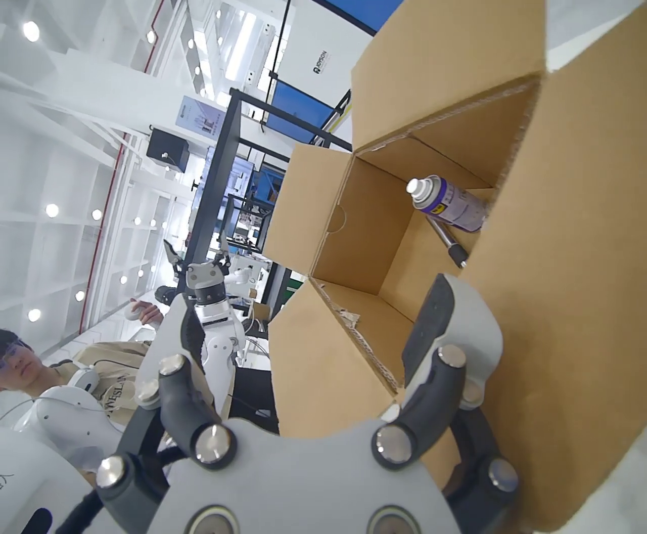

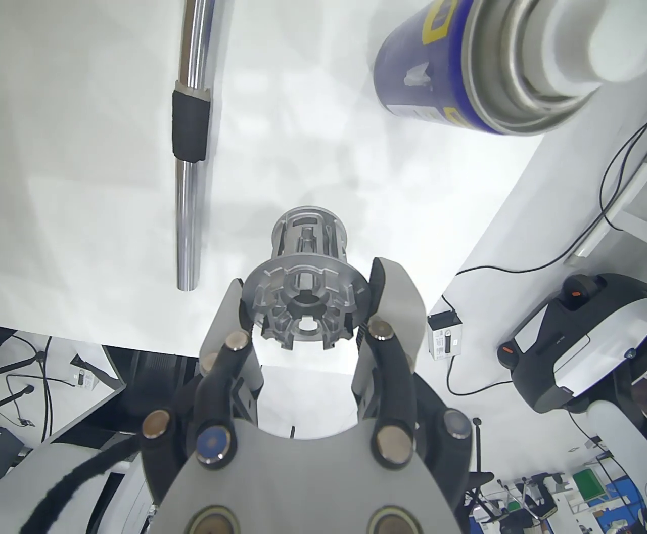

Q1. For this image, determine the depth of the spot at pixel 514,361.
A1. 1.139 m

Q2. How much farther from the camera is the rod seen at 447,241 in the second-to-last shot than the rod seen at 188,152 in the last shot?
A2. 0.216 m

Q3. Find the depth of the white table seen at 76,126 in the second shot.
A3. 0.136 m

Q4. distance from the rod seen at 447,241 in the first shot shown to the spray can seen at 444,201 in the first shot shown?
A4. 0.092 m

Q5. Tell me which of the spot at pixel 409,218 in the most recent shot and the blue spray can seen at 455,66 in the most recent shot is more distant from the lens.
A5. The spot at pixel 409,218 in the most recent shot

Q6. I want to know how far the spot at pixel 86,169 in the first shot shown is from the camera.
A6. 4.102 m

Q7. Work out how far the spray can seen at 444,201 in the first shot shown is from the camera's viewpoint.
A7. 0.279 m

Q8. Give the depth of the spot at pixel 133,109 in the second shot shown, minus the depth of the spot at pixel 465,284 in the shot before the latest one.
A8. 0.041 m

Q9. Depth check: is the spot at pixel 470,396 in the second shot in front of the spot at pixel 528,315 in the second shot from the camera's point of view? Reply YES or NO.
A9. NO

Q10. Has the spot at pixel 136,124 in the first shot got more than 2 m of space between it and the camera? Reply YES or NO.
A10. YES

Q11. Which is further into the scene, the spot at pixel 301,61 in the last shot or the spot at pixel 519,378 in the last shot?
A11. The spot at pixel 519,378 in the last shot

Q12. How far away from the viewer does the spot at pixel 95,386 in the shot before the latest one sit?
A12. 0.747 m

